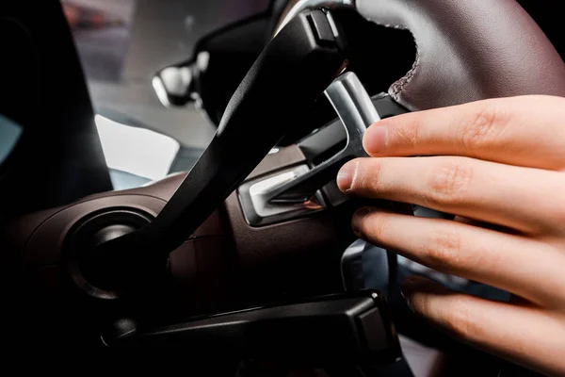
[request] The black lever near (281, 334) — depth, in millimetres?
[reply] 289 mm.
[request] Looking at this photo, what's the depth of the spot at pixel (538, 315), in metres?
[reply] I'd say 0.254 m.
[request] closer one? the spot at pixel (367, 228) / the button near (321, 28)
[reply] The button near (321, 28), by the look of it.
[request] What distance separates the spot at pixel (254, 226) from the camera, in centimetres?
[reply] Roughly 33.8 cm.
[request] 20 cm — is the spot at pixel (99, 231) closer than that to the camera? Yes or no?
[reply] no
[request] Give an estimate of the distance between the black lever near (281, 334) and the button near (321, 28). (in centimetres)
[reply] Roughly 13.4 cm in a straight line.
